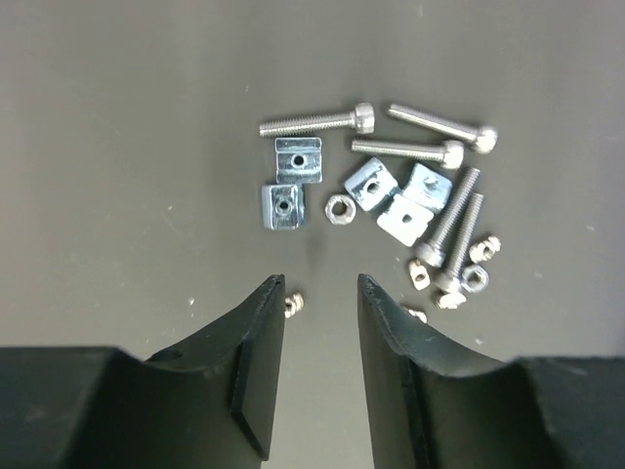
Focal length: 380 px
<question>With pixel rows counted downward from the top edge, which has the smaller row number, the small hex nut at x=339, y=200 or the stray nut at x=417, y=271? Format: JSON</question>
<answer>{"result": "the small hex nut"}</answer>
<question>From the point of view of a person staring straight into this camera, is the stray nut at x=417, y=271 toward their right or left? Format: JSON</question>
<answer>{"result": "left"}</answer>
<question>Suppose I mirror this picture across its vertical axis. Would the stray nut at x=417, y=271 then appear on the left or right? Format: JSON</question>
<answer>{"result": "left"}</answer>
